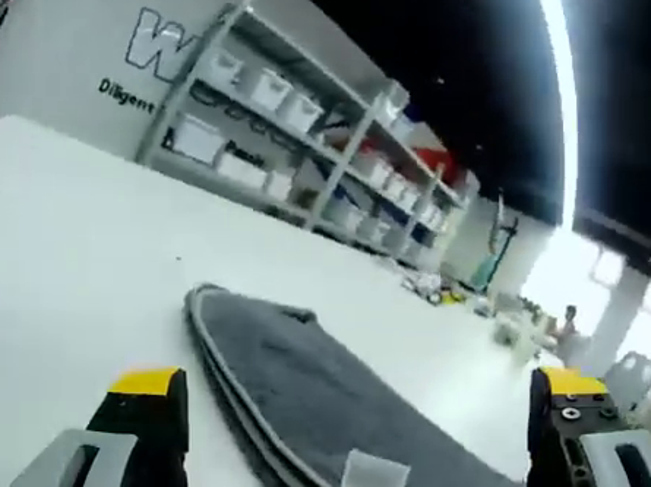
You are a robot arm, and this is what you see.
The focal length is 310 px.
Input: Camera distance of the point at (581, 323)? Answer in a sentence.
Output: The point at (581, 323) is at a depth of 12.7 feet.
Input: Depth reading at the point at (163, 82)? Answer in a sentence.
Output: Judging by eye, the point at (163, 82) is 6.5 feet from the camera.
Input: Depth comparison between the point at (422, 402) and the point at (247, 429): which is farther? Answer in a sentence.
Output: Of the point at (422, 402) and the point at (247, 429), the one sitting further away is the point at (422, 402).
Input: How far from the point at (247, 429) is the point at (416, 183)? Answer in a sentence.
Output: The vector from the point at (416, 183) to the point at (247, 429) has a length of 15.0 feet.
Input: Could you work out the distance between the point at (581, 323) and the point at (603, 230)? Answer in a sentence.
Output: Taking depth into account, the point at (581, 323) and the point at (603, 230) are 5.8 feet apart.
